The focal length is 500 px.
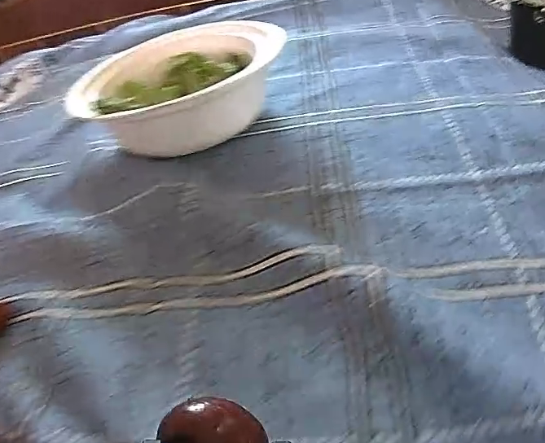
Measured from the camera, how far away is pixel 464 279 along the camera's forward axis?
8.18 inches

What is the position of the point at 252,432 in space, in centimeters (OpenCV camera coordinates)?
(-0.4, 5.2, 11.7)

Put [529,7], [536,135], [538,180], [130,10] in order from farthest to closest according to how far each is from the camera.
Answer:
[130,10]
[529,7]
[536,135]
[538,180]

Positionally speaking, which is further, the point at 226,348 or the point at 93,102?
the point at 93,102

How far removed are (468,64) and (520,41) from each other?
5.1cm

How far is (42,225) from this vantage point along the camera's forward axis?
29.4cm

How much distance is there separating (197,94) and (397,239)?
13.6 centimetres

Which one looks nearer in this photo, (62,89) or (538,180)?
(538,180)

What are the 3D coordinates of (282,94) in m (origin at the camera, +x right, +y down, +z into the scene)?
(0.009, -0.096, 0.372)

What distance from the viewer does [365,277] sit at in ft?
0.664

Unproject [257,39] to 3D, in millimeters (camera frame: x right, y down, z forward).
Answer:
(-7, -131, 343)

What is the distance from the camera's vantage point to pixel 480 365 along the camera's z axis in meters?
0.167

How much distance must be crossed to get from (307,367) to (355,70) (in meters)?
0.267

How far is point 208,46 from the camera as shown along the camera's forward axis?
368 mm

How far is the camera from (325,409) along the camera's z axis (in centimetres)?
17.4

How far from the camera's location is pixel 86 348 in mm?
217

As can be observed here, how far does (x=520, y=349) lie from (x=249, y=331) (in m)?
0.113

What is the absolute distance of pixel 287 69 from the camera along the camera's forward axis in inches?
15.96

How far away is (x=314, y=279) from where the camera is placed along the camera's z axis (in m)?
0.215

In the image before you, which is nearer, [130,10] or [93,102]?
[93,102]

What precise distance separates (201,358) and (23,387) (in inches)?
3.56

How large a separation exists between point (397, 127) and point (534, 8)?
160 mm

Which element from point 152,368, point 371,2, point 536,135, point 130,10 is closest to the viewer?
point 152,368
